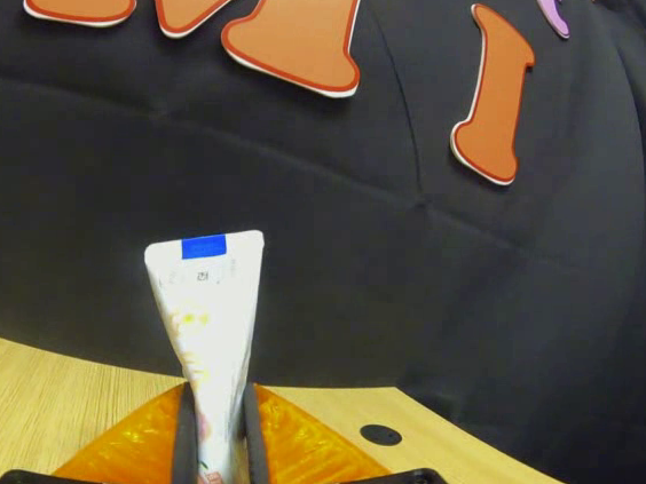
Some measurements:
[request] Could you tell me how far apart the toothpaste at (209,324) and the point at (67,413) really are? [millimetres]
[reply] 273 millimetres
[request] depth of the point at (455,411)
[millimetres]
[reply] 654 millimetres
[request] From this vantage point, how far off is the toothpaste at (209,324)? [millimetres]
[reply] 120 millimetres
